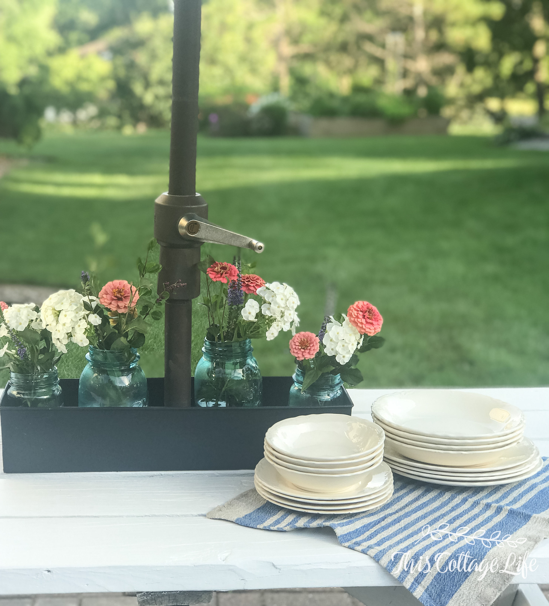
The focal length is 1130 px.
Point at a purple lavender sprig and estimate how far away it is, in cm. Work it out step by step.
Location: (236, 288)
Opposite edges: (234, 306), (239, 259)
Apparent span = sqrt((239 - 234)**2 + (306 - 259)**2) = 47 px
Real span ~ 9.1 cm
Distance = focal length * real span / apparent span = 1130 * 9.1 / 47 = 218.8 cm
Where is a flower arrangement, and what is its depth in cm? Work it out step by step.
Location: (123, 308)
Opposite edges: (92, 345), (160, 265)
Apparent span = sqrt((160 - 92)**2 + (345 - 265)**2) = 105 px
Real span ~ 19.9 cm
Distance = focal length * real span / apparent span = 1130 * 19.9 / 105 = 214.2 cm
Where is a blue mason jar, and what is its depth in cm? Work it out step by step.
Location: (228, 375)
Opposite edges: (224, 342), (231, 406)
Apparent span = sqrt((231 - 224)**2 + (406 - 342)**2) = 64 px
Real span ~ 12.5 cm
Distance = focal length * real span / apparent span = 1130 * 12.5 / 64 = 220.7 cm
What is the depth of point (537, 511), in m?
1.999
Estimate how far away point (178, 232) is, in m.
2.112
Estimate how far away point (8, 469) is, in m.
2.135
